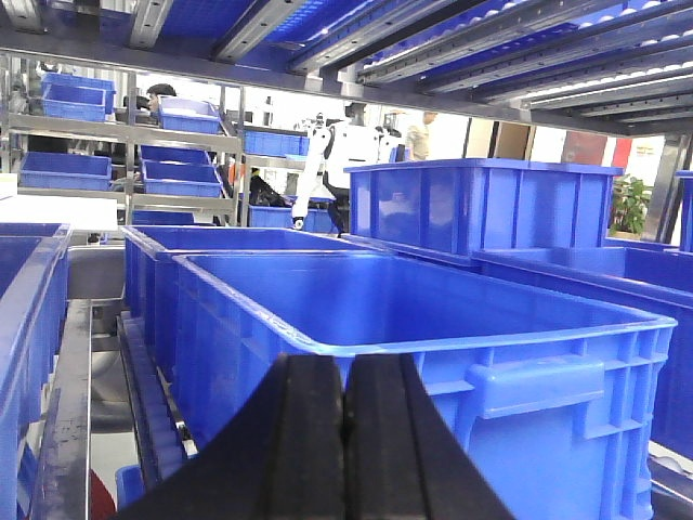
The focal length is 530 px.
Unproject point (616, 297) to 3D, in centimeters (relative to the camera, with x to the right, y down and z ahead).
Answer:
(30.5, 6.6, 58.9)

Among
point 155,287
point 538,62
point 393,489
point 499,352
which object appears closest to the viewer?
point 393,489

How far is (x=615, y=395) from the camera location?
1.278 feet

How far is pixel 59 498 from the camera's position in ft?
1.199

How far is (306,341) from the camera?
30.2 cm

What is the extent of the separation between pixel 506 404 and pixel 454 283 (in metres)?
0.326

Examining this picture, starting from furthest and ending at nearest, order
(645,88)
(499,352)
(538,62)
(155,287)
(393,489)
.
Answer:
(645,88) > (538,62) > (155,287) > (499,352) > (393,489)

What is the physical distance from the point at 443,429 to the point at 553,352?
0.286m

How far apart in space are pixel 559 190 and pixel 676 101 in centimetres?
45.5

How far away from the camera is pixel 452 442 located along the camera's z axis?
87 millimetres

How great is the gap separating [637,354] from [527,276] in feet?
1.049

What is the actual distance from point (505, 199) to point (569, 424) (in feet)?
1.691

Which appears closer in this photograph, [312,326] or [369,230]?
[312,326]

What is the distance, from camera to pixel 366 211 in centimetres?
107.9

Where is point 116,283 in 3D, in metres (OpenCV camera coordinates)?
(-0.458, 0.096, 1.114)

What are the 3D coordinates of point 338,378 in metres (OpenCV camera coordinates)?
(0.000, 0.027, 0.102)

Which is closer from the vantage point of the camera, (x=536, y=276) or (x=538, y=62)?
(x=536, y=276)

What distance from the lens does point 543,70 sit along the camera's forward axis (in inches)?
40.21

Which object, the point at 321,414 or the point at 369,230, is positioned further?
the point at 369,230

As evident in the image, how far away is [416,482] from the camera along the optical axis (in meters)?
0.075

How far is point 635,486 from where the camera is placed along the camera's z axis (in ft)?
1.344

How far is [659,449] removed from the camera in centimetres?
55.8

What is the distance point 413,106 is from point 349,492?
3.889ft
